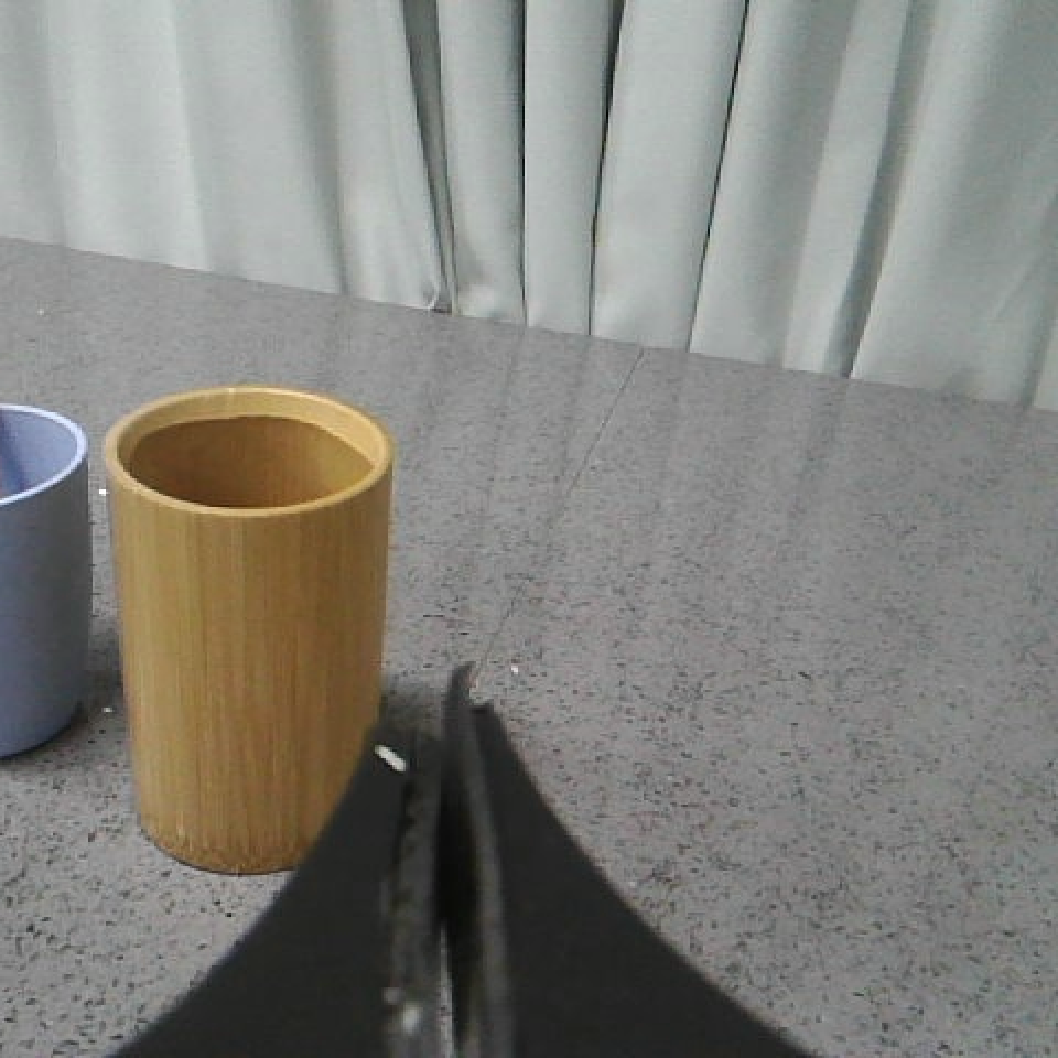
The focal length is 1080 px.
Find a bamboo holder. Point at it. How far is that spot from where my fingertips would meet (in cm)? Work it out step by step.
Where the fingertips would meet: at (444, 801), depth ≈ 11.7 cm
Bamboo holder: at (250, 490), depth ≈ 35.5 cm
Forward = object depth - fingertip depth = 35.5 - 11.7 = 23.8 cm
Right of the fingertips ≈ -5.7 cm
Down from the fingertips ≈ -3.6 cm
Total distance = √(forward² + right² + down²) = √(23.8² + (-5.7)² + (-3.6)²) = 24.7 cm
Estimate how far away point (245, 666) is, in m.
0.298
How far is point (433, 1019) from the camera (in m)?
0.082
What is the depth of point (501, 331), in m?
0.788
